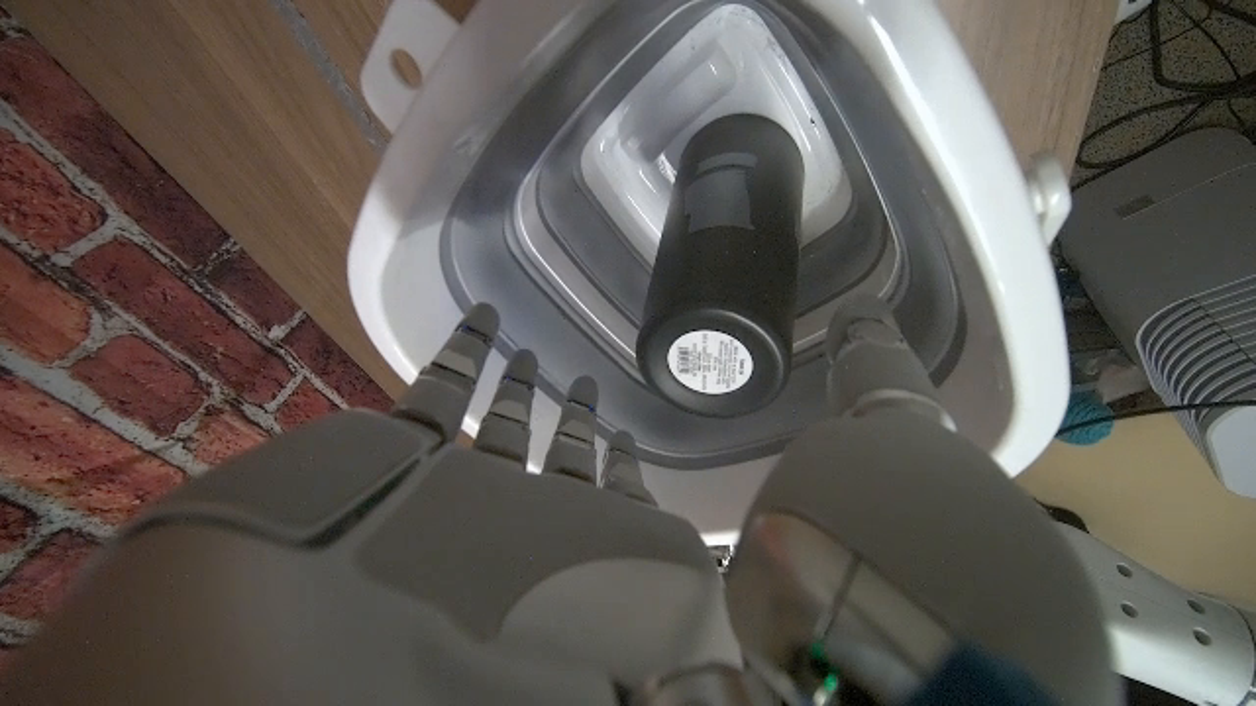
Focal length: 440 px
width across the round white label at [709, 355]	0.04 m
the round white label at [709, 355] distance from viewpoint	0.19 m
